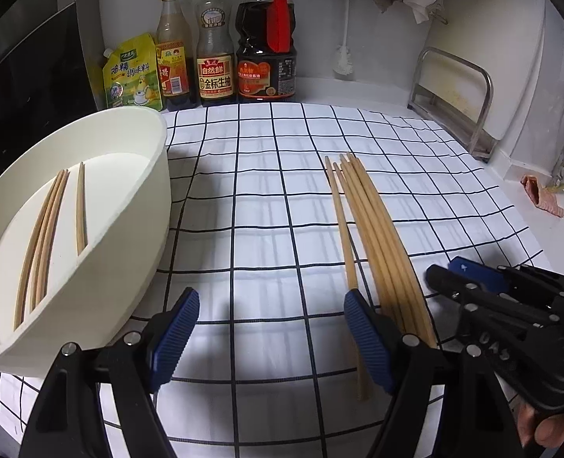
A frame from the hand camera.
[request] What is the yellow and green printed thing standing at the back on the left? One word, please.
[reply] Bag
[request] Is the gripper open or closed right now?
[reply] The gripper is open, with a wide gap between its black fingers.
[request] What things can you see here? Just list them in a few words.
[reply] Chopsticks, white container, bottles, yellow-green bag, checked cloth, metal rack, black gripper
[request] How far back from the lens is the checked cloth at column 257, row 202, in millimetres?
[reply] 215 mm
